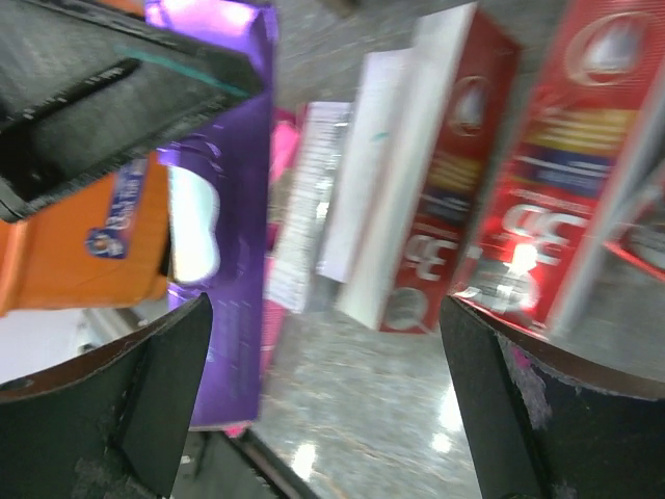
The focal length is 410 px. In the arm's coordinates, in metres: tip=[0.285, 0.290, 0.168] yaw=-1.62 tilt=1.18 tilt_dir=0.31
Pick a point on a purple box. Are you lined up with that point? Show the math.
Purple box: pixel (227, 153)
Spot straight below the gripper: (456, 313)
Error right in the picture ≈ -0.021 m
Error up in the picture ≈ 0.055 m
Picture right, in the arm's axes = (cos(yaw), sin(yaw)) = (cos(-1.62), sin(-1.62)) = (-0.049, -0.999)
Picture up, in the arm's axes = (-sin(yaw), cos(yaw)) = (0.999, -0.049)
Move = error right × picture right + error up × picture up = -0.021 × (-0.049, -0.999) + 0.055 × (0.999, -0.049) = (0.056, 0.018) m
Target = tip + move = (0.285, 0.290) + (0.056, 0.018) = (0.341, 0.308) m
Length of the move = √(0.056² + 0.018²) = 0.059 m
Lined up (within 0.02 m)? 0.059 ≥ 0.02, so no
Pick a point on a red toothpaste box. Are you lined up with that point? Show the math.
Red toothpaste box: pixel (592, 129)
Spot straight below the gripper: (456, 313)
Error right in the picture ≈ 0.079 m
Error up in the picture ≈ 0.088 m
Picture right, in the arm's axes = (cos(yaw), sin(yaw)) = (cos(-1.62), sin(-1.62)) = (-0.049, -0.999)
Picture up, in the arm's axes = (-sin(yaw), cos(yaw)) = (0.999, -0.049)
Move = error right × picture right + error up × picture up = 0.079 × (-0.049, -0.999) + 0.088 × (0.999, -0.049) = (0.084, -0.083) m
Target = tip + move = (0.285, 0.290) + (0.084, -0.083) = (0.369, 0.207) m
Length of the move = √(0.084² + (-0.083)²) = 0.118 m
Lined up (within 0.02 m)? 0.118 ≥ 0.02, so no
